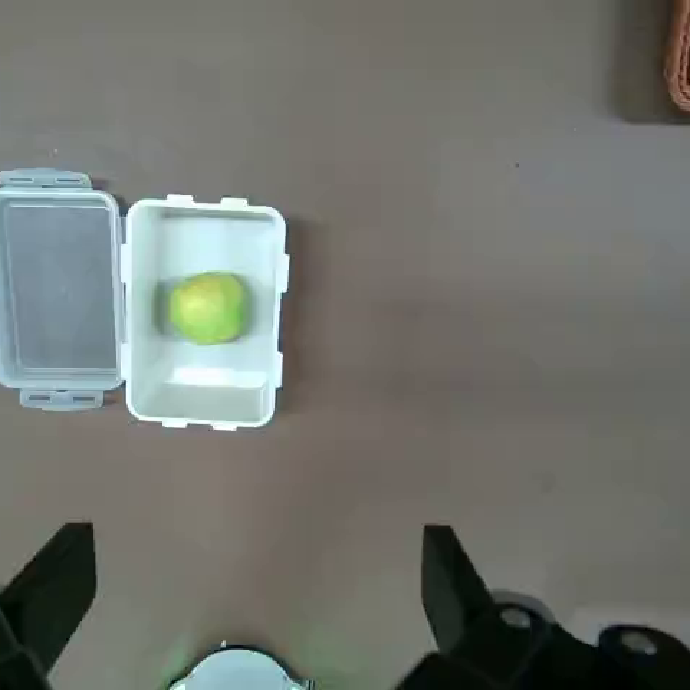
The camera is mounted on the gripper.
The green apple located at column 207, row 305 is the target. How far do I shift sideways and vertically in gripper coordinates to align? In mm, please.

left by 79 millimetres / up by 47 millimetres

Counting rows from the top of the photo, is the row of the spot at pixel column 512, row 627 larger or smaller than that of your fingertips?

larger

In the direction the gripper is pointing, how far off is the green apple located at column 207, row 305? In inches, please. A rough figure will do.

approximately 15 inches

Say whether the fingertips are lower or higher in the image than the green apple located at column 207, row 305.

lower

